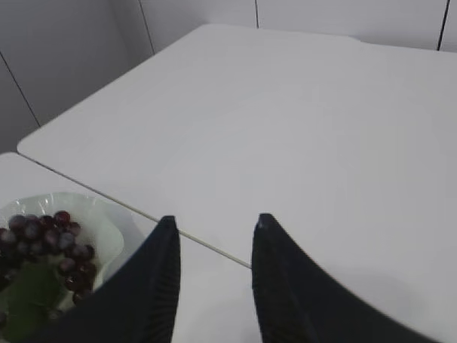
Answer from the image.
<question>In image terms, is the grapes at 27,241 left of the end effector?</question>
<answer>Yes.</answer>
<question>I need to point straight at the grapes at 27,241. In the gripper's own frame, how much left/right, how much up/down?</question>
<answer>You'd move 20.8cm to the left and 20.0cm down.</answer>
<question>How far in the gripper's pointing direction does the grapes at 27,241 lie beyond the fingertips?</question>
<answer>About 24.9cm along the axis.</answer>
